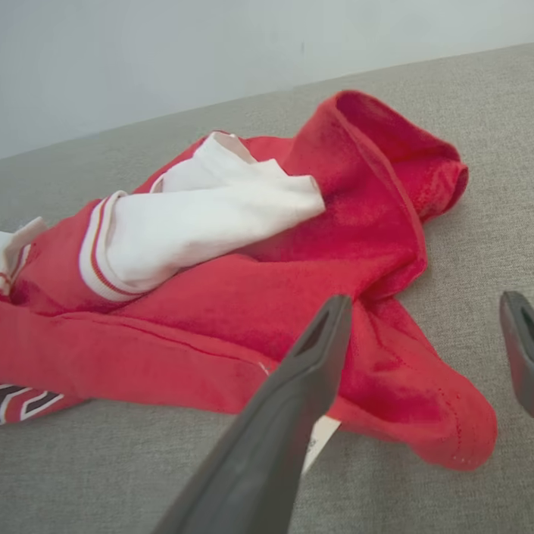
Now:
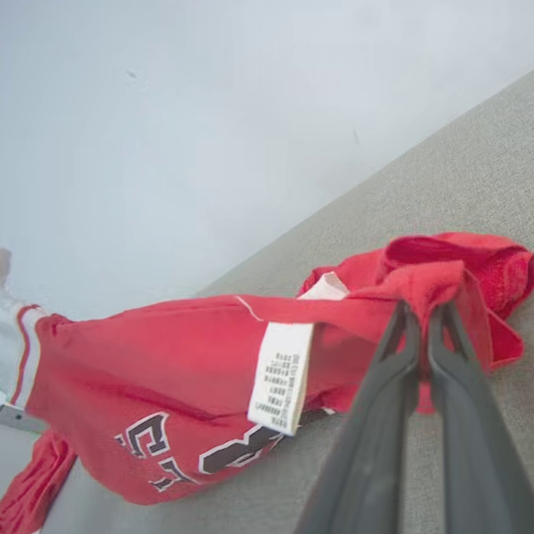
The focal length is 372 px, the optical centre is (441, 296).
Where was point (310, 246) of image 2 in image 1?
[219, 123]
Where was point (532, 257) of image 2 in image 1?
[464, 171]
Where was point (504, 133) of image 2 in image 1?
[459, 83]
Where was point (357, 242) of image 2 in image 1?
[277, 131]
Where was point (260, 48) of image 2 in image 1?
out of view
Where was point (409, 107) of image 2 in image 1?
[370, 39]
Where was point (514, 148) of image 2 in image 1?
[466, 97]
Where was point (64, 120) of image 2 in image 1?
out of view
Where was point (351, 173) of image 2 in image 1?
[286, 82]
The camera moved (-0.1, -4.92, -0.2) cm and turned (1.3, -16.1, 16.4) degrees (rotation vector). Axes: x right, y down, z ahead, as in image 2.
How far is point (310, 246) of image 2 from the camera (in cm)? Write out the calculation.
Same point in image 1: (219, 123)
Lens distortion: small
Corrected for the turn = (219, 123) rotated by (-1.3, 16.1, -16.4) degrees = (311, 200)
Shift in y = 200 - 246 = -46 px
Pixels from centre = 200 - 296 = -96 px
Depth = (focal length · move down - pixels from centre · move ahead) / shift = (372 · (-4.92) - (-96) · (-0.2)) / (-46) = (-1830.24 - 19.2) / (-46) = -1849.44 / (-46) = 40.2 cm
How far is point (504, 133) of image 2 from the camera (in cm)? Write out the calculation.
Same point in image 1: (459, 83)
Lens distortion: small
Corrected for the turn = (459, 83) rotated by (-1.3, 16.1, -16.4) degrees = (503, 76)
Shift in y = 76 - 133 = -57 px
Pixels from centre = 76 - 296 = -220 px
Depth = (focal length · move down - pixels from centre · move ahead) / shift = (372 · (-4.92) - (-220) · (-0.2)) / (-57) = (-1830.24 - 44) / (-57) = -1874.24 / (-57) = 32.9 cm
